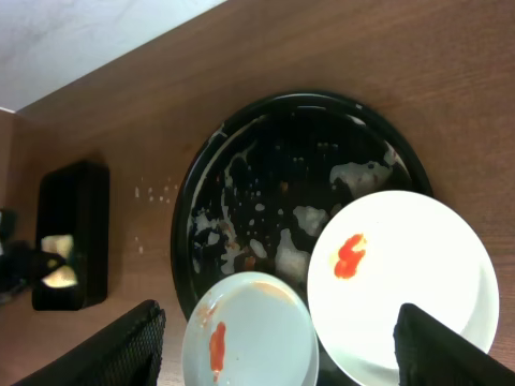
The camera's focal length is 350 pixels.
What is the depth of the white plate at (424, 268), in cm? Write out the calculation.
Actual size ≈ 18.1 cm
Opposite edges: (311, 314), (486, 252)
Apparent size = √((486 - 311)² + (314 - 252)²) = 186 px
Distance = focal length × actual size / apparent size = 350 × 18.1 / 186 = 34.1 cm
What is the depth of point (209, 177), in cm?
51.6
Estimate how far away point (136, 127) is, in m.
0.639
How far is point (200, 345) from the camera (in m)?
0.448
